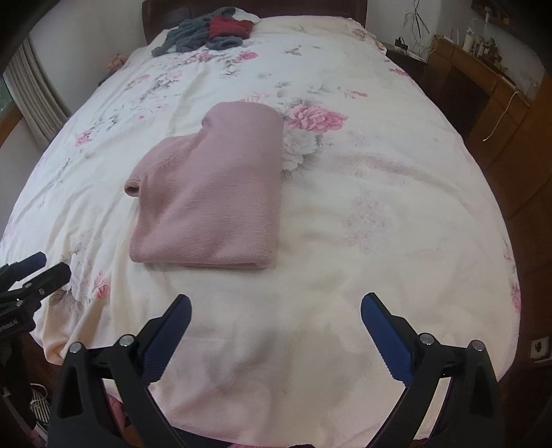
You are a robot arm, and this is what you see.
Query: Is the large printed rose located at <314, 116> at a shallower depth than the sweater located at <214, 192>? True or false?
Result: False
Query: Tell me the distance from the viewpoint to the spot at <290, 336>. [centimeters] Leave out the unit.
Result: 21.7
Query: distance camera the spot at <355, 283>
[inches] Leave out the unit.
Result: 9.3
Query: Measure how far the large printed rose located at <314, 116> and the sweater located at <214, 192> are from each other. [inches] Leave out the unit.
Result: 10.9
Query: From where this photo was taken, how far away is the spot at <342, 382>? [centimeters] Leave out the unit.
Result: 18.7
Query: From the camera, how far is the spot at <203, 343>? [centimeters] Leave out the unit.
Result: 22.0
